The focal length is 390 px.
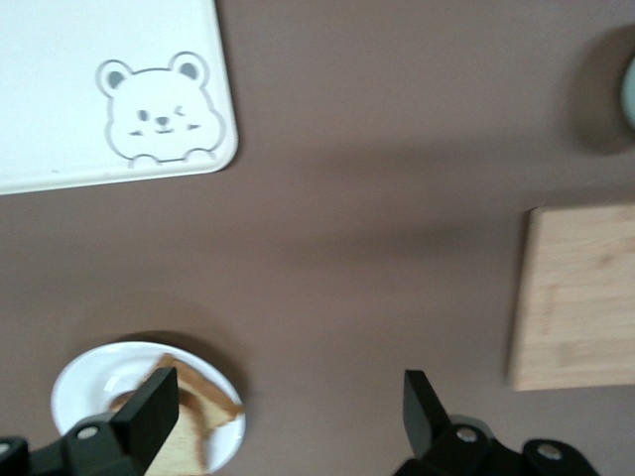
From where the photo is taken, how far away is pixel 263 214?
414 mm

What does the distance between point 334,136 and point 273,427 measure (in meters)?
0.389

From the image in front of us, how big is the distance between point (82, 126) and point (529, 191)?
1.526ft

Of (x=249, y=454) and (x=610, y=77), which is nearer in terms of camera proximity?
(x=610, y=77)

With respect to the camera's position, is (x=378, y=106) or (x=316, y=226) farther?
(x=316, y=226)

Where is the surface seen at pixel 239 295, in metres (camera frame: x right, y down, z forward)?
(-0.093, 0.064, 0.447)

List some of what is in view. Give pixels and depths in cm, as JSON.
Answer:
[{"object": "cutting board", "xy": [575, 298], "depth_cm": 43.8}, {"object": "plate", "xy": [84, 381], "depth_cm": 45.5}]

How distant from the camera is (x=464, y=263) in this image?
43.7 cm

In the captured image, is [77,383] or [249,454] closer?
[77,383]

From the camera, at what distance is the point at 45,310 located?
449 millimetres

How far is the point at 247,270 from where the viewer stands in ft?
1.431

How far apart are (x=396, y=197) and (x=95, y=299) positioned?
0.364 meters

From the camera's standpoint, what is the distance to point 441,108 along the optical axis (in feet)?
1.244

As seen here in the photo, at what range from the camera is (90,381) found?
0.460m

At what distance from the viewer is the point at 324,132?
1.265 ft

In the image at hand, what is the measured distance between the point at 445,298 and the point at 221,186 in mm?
285

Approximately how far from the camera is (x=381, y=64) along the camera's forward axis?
365mm

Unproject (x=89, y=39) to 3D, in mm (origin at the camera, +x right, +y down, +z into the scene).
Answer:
(-213, -186, 352)
